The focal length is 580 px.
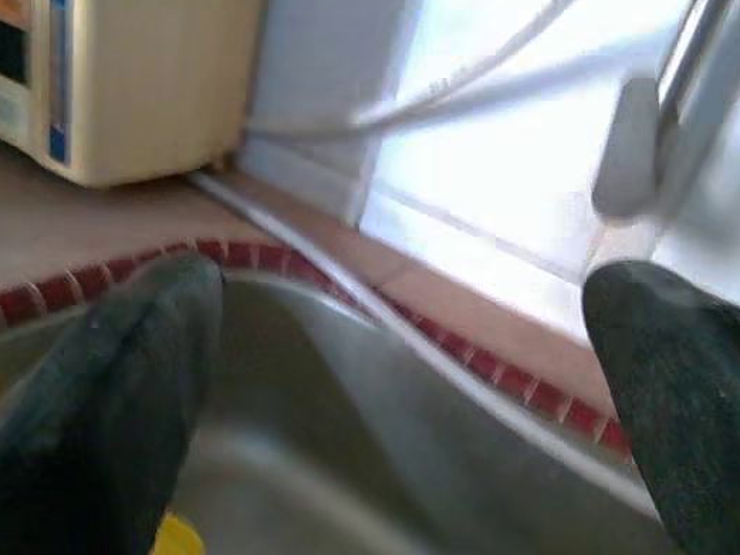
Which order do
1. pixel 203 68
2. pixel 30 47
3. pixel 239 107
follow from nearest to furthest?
1. pixel 30 47
2. pixel 203 68
3. pixel 239 107

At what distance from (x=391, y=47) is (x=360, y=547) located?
329mm

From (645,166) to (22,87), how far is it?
336 mm

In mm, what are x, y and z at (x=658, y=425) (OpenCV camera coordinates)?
(39, 20, 78)

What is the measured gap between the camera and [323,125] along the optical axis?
41.6cm

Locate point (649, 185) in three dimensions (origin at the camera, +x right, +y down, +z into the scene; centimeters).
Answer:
(12.8, -4.3, 25.9)

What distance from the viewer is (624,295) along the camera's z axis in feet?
0.296

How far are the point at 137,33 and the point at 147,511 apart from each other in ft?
1.000

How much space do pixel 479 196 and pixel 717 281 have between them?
0.147 m

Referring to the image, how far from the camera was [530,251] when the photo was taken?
371mm

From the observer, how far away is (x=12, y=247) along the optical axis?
29.3 centimetres

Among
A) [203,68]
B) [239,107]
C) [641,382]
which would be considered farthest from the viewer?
[239,107]

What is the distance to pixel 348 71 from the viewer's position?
1.305 feet

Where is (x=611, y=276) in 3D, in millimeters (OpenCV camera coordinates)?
(41, 0, 96)

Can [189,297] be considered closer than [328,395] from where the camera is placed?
Yes

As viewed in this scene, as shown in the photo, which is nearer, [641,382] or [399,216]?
[641,382]

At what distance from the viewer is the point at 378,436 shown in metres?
0.356

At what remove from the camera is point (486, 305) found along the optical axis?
0.378 m

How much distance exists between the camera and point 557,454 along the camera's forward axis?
29.1 centimetres

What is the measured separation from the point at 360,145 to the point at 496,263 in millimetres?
130

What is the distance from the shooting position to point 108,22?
0.940 ft

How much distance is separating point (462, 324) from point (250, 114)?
242 mm
